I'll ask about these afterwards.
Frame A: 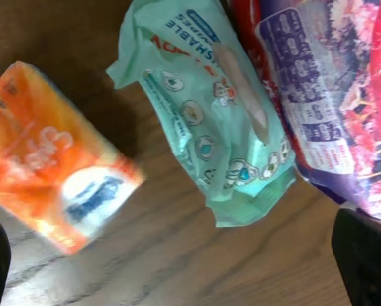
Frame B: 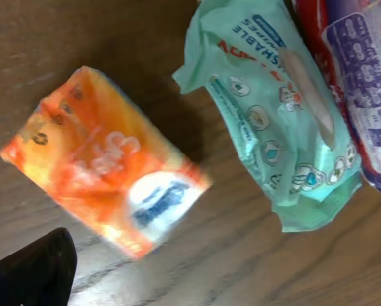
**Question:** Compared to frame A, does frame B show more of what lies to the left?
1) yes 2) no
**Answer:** 1) yes

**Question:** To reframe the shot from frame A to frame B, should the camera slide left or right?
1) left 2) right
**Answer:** 1) left

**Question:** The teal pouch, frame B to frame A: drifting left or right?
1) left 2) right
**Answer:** 1) left

